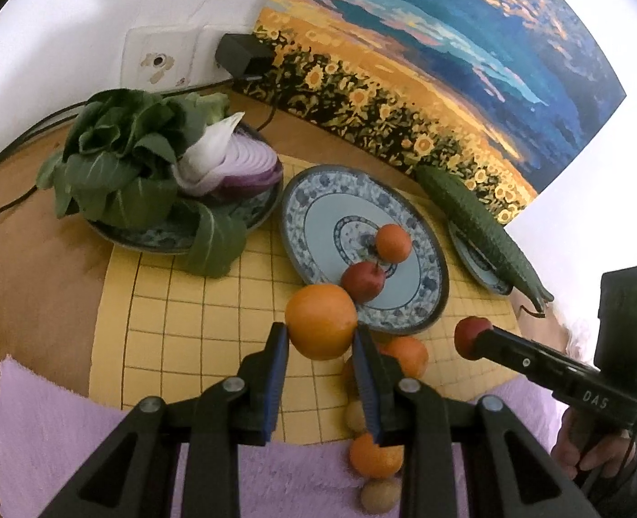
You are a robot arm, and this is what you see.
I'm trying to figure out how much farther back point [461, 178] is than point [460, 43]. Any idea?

14.1 cm

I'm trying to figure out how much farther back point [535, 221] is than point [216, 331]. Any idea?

22.0 cm

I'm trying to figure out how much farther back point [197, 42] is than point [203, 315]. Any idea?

7.0 cm

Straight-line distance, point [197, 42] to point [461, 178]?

40.3 cm

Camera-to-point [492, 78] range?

24.5 cm

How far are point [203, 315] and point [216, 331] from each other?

1.3 cm

